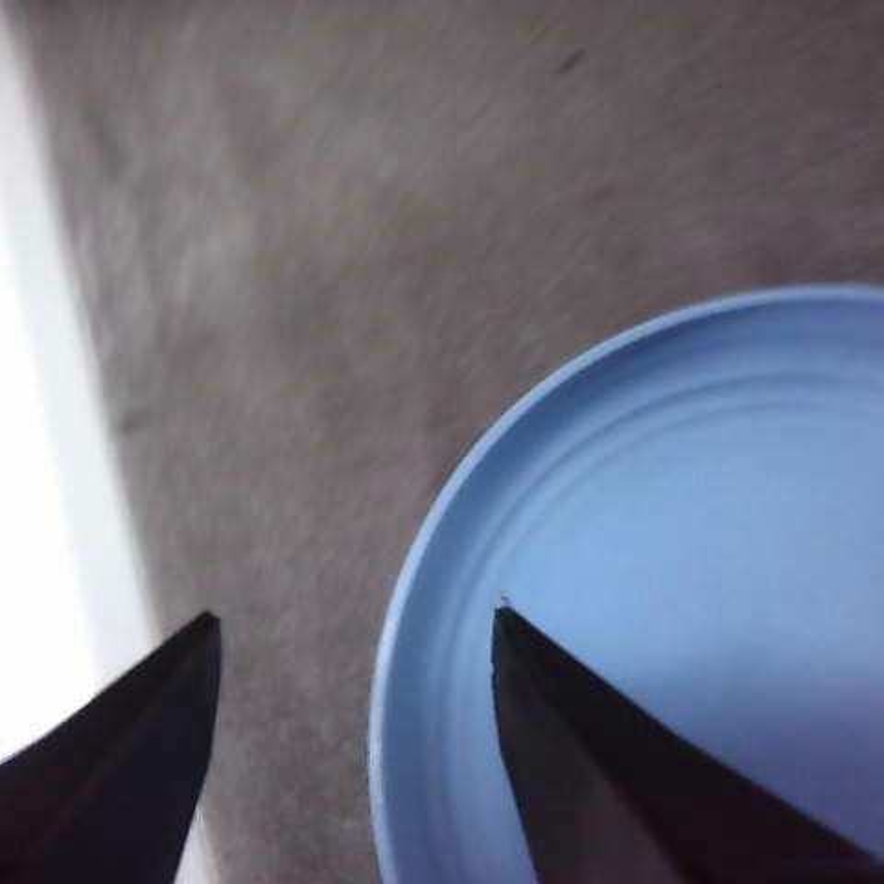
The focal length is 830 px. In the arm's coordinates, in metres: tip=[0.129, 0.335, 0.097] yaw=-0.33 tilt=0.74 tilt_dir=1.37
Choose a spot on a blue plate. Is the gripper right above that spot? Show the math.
Blue plate: pixel (700, 505)
Going straight down, the gripper lands at: (386, 673)
Gap right in the picture ≈ 0.072 m
Gap up in the picture ≈ 0.039 m
Picture right, in the arm's axes = (cos(yaw), sin(yaw)) = (cos(-0.33), sin(-0.33)) = (0.946, -0.324)
Picture up, in the arm's axes = (-sin(yaw), cos(yaw)) = (0.324, 0.946)
Move = gap right · picture right + gap up · picture up = 0.072 · (0.946, -0.324) + 0.039 · (0.324, 0.946) = (0.081, 0.014) m
Target = tip + move = (0.129, 0.335) + (0.081, 0.014) = (0.210, 0.349) m
Distance to move = √(0.081² + 0.014²) = 0.082 m
Lined up (within 0.02 m)? 0.082 ≥ 0.02, so no
